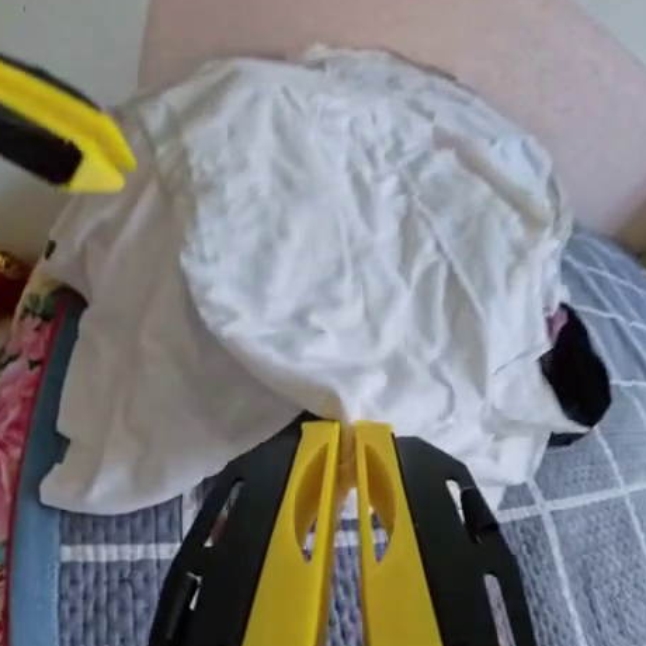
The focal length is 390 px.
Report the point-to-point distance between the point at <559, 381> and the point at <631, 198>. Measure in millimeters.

1295 millimeters

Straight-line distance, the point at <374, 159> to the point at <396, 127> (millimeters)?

97 millimeters

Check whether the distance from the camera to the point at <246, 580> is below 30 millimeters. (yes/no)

no

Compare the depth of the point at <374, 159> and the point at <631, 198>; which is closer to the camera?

the point at <374, 159>

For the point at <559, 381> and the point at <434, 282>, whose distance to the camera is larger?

the point at <559, 381>

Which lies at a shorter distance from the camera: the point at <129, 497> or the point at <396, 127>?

the point at <129, 497>

